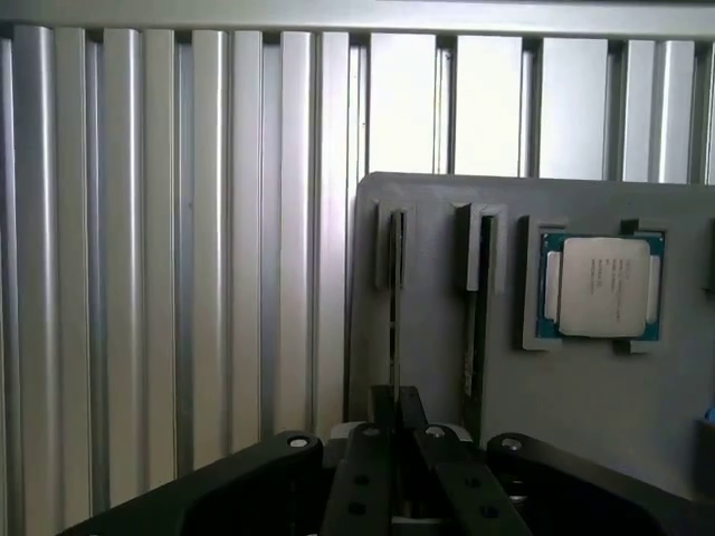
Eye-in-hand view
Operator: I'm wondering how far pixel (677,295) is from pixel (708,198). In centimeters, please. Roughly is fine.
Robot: I get 5 cm.
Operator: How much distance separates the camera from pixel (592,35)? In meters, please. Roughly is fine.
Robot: The camera is 0.20 m from pixel (592,35).
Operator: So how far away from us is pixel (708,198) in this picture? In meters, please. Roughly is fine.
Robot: Around 0.20 m.
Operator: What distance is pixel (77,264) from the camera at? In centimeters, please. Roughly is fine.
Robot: Roughly 20 cm from the viewpoint.
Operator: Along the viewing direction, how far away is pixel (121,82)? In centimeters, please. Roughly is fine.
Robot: Around 20 cm.
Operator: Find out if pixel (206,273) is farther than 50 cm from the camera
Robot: No.
